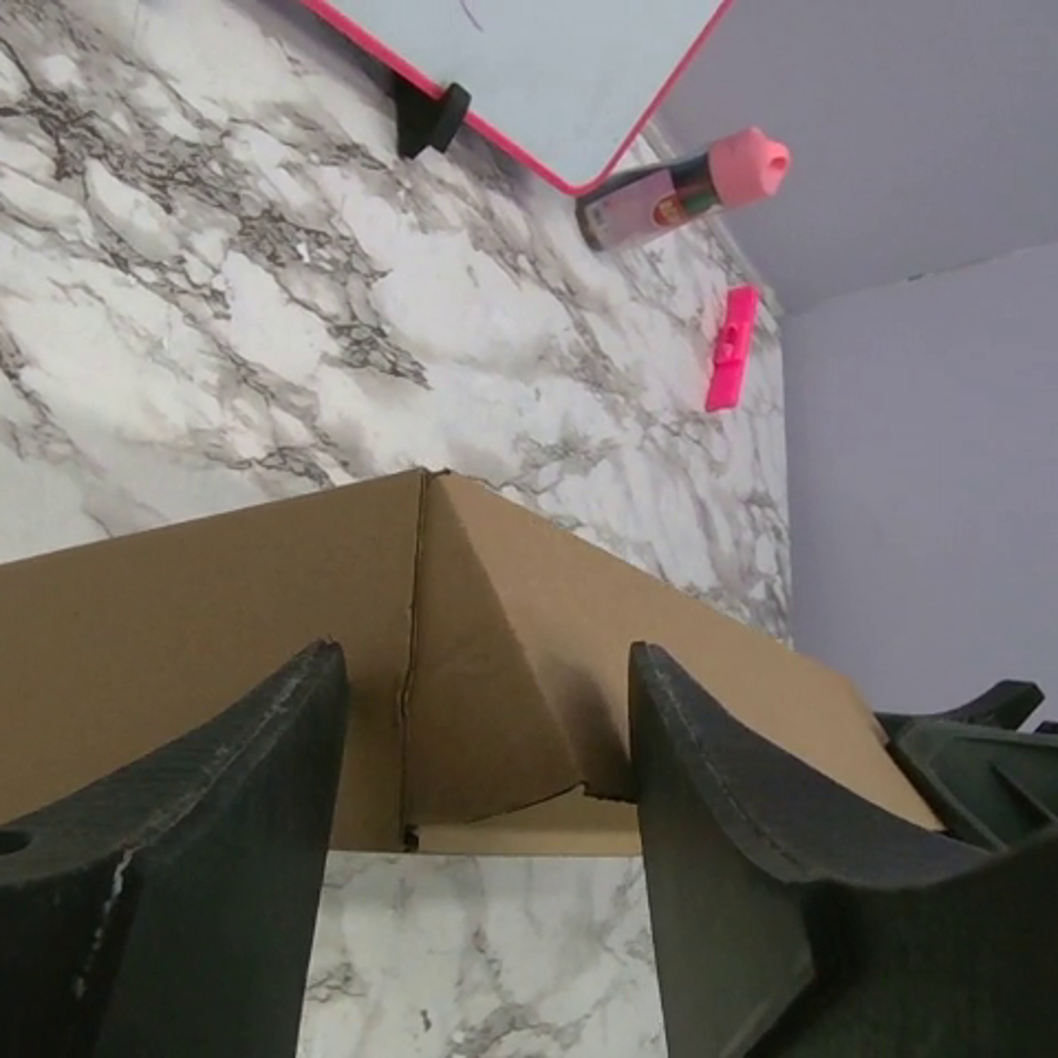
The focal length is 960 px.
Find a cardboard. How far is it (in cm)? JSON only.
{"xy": [62, 655], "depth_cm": 19.9}
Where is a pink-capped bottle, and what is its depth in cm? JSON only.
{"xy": [724, 177], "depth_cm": 57.6}
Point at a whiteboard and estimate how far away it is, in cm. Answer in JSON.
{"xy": [563, 65], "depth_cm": 48.8}
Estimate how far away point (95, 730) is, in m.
0.186
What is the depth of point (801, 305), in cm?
102.9
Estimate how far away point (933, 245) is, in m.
0.919
